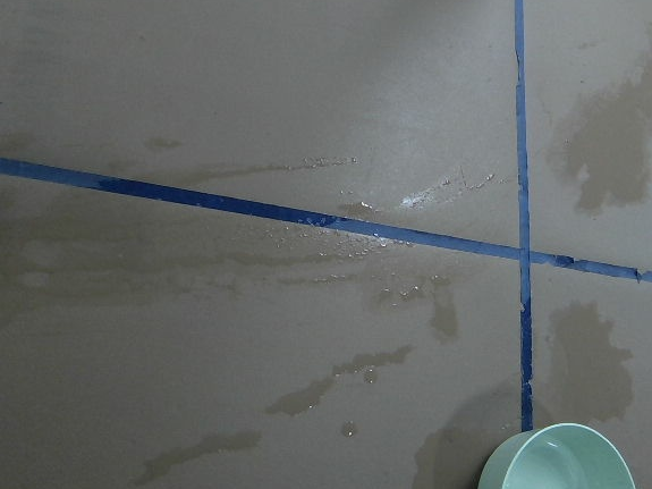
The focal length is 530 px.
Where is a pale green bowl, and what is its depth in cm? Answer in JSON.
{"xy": [560, 457], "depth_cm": 40.0}
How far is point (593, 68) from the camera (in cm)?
52.6
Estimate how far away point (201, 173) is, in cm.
36.0
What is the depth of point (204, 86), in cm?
37.5
